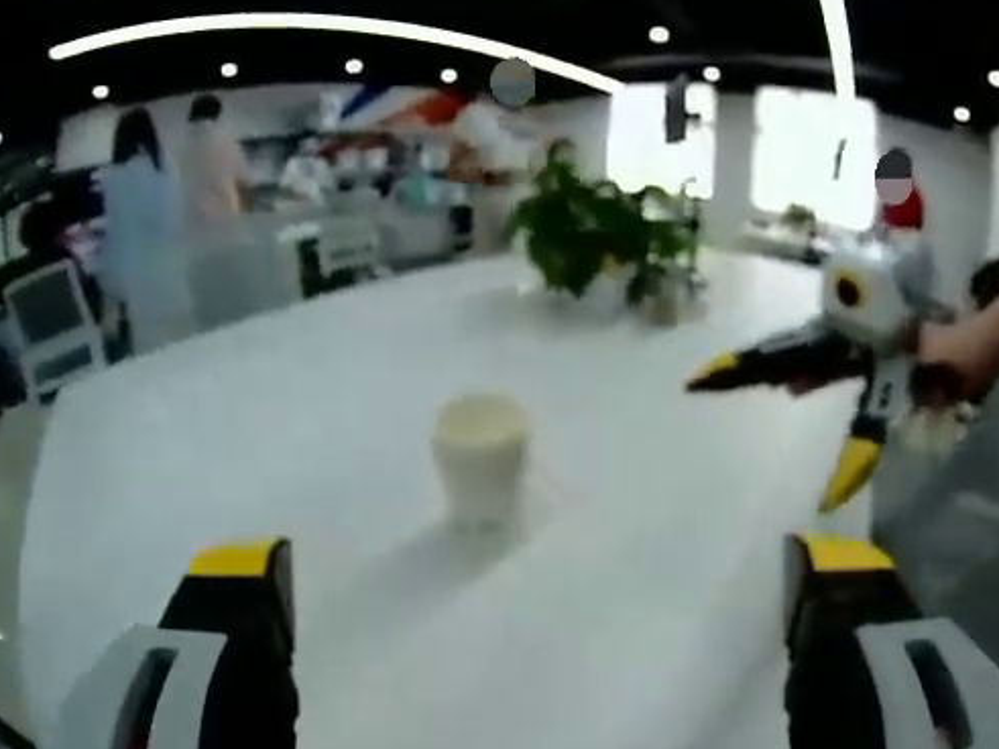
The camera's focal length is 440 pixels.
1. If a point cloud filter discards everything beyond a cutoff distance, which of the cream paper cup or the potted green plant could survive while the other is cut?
the cream paper cup
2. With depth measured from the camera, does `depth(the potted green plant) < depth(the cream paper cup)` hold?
no
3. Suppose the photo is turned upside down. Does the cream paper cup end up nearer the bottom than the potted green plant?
no
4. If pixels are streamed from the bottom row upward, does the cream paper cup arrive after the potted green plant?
no
